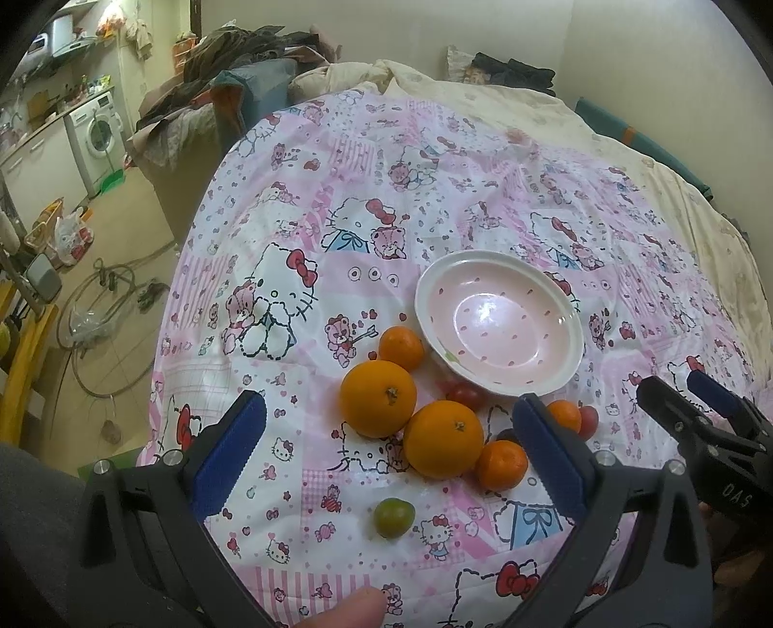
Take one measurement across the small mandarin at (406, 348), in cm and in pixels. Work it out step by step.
Real span ≈ 4.3 cm
Opposite edges: (380, 337), (424, 357)
Span in pixels = √((424 - 380)² + (357 - 337)²) = 48 px
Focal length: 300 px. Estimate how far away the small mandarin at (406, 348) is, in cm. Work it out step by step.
Distance = focal length · real span / span in pixels = 300 · 4.3 / 48 = 26.9 cm
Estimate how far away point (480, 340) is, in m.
0.31
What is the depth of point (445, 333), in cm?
30.7
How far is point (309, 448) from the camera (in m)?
0.21
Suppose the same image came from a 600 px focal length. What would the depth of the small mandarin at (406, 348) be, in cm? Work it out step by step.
Distance = focal length · real span / span in pixels = 600 · 4.3 / 48 = 53.8 cm
